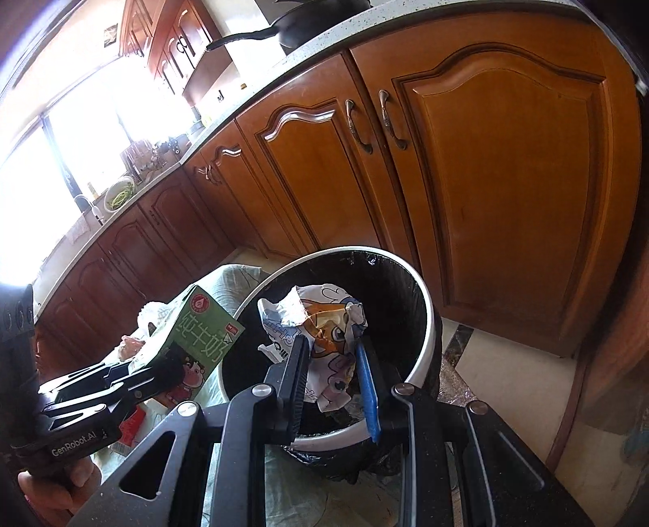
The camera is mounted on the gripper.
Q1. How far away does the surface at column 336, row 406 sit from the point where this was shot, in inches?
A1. 4.9 inches

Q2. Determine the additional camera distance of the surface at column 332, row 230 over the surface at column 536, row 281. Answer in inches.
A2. 14.5 inches

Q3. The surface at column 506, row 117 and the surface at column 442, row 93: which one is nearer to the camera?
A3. the surface at column 506, row 117

